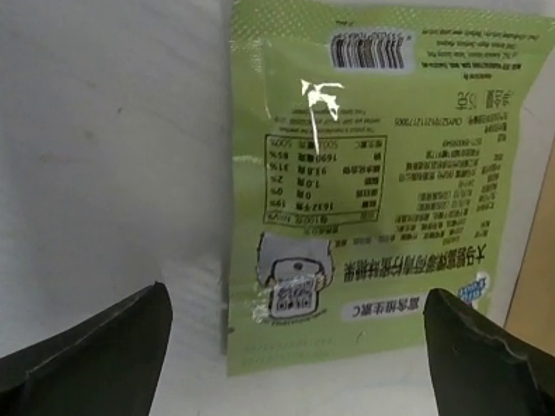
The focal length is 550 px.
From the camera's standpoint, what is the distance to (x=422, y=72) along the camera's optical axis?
140mm

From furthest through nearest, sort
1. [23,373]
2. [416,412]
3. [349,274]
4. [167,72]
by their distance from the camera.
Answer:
[416,412] > [349,274] > [167,72] > [23,373]

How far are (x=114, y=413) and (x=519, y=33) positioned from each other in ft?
0.45

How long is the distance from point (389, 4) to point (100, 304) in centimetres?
10.6

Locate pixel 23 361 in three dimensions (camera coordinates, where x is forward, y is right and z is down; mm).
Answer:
(93, -42, 26)

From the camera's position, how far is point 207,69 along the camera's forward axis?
0.430ft

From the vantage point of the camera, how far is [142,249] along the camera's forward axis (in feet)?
0.47

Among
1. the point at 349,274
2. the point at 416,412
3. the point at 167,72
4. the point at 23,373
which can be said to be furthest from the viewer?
the point at 416,412

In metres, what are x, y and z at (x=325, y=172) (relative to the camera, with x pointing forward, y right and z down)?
(0.142, 0.012, -0.009)

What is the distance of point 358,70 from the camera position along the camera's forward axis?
136 mm

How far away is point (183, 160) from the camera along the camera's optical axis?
13.8 centimetres

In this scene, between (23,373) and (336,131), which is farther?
(336,131)

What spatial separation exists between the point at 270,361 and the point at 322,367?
0.02 m

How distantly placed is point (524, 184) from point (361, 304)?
0.209 feet

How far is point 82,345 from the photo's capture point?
101mm

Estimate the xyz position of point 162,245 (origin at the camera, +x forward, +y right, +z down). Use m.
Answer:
(0.145, -0.030, 0.010)

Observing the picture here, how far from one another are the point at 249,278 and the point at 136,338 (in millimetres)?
40

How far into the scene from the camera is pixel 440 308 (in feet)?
0.42

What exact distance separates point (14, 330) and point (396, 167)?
0.354 feet

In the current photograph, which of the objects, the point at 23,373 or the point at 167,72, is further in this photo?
the point at 167,72

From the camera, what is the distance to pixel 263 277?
0.508 feet

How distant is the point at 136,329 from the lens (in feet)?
0.41
